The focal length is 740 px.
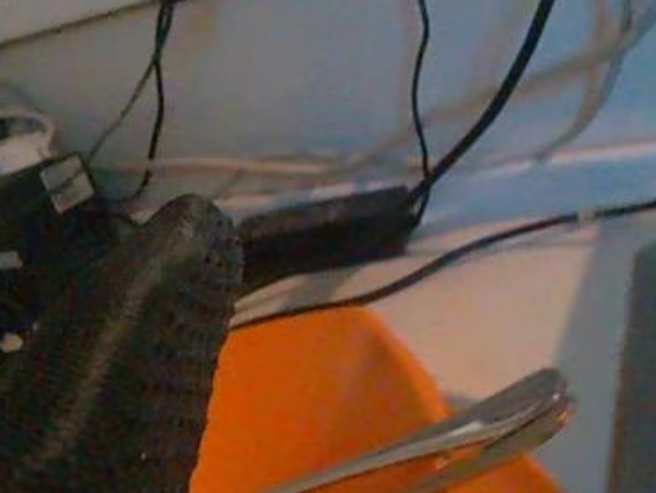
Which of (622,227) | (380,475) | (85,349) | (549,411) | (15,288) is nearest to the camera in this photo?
(85,349)

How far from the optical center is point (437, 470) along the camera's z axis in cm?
19.0

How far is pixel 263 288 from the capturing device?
50.1 cm

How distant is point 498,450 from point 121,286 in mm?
127

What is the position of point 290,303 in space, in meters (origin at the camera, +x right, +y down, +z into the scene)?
(-0.023, 0.035, 0.467)

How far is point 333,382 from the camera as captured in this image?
0.913ft

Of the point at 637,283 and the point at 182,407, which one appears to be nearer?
the point at 182,407

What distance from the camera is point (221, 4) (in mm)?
494

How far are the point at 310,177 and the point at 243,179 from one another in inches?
2.32

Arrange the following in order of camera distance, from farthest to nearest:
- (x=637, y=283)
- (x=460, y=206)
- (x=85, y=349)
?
(x=460, y=206)
(x=637, y=283)
(x=85, y=349)

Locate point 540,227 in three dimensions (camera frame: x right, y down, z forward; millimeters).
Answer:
(131, -11, 439)

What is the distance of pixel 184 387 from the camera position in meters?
0.083

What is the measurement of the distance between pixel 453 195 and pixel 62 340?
431 millimetres

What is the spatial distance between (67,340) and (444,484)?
0.135 m

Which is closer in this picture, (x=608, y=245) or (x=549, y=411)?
(x=549, y=411)

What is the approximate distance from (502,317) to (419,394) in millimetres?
153

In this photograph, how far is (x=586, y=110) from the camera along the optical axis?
426mm

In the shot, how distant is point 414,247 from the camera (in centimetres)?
48.3

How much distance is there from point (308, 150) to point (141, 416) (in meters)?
0.455

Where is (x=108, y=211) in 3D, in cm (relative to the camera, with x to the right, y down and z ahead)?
(-17.4, -2.9, 60.3)

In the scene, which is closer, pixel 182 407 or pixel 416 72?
pixel 182 407

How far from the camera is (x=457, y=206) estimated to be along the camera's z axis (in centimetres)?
48.6

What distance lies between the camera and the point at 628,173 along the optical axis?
0.427 m
